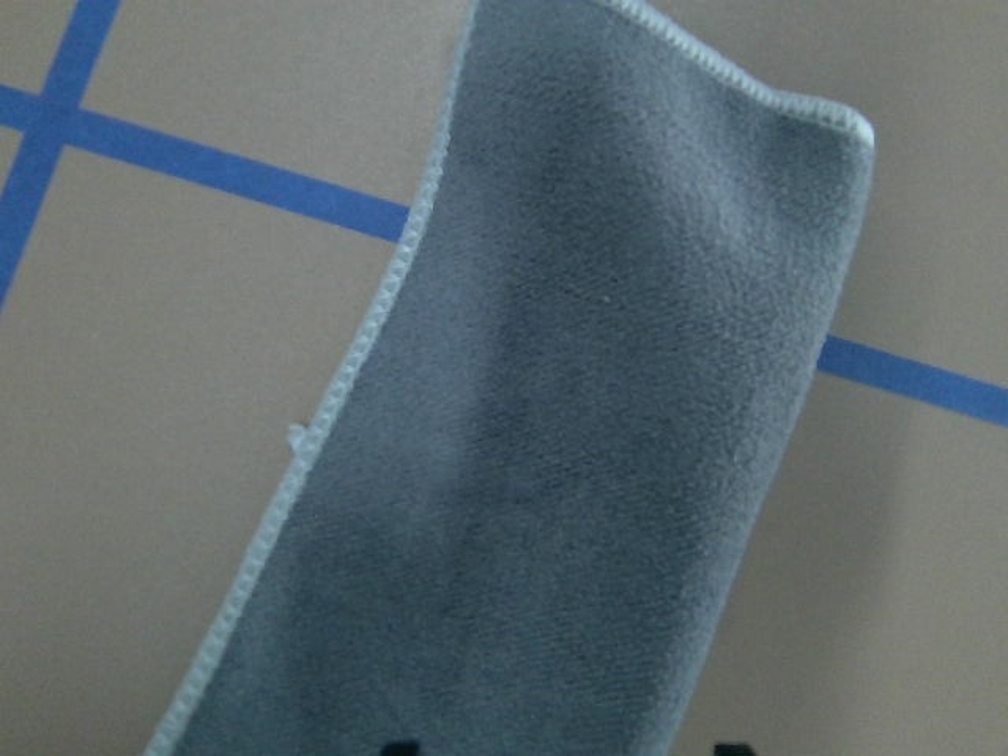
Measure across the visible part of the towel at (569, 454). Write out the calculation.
True span: about 10.6 cm
Opposite edges: (346, 357), (750, 533)
Span in the image = sqrt((750 - 346)^2 + (533 - 357)^2) = 441 px
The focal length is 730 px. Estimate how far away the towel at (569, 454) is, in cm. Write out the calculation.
Depth = focal length * true span / span in the image = 730 * 10.6 / 441 = 17.5 cm
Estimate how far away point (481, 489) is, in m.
0.175
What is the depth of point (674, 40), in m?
0.183
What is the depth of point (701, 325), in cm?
17.4
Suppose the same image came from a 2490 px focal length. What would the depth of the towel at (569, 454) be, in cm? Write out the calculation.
Depth = focal length * true span / span in the image = 2490 * 10.6 / 441 = 59.9 cm
